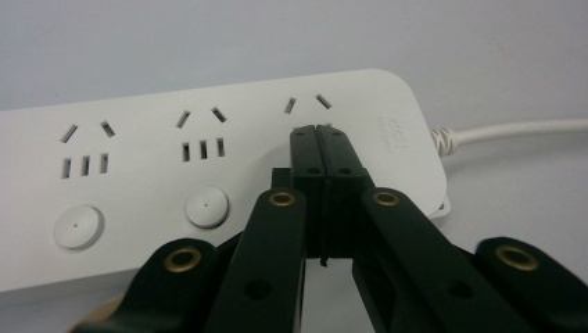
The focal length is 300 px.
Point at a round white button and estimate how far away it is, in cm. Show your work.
Pixel: (207, 207)
Opposite edges: (186, 208), (228, 208)
Span in pixels = 228 − 186 = 42 px
True span ≈ 1.4 cm
Depth = focal length × true span / span in pixels = 300 × 1.4 / 42 = 10.0 cm
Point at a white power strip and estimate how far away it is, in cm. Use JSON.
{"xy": [172, 172], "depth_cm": 10.8}
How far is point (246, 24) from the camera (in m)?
0.18
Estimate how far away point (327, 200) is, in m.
0.08
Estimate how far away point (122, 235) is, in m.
0.10
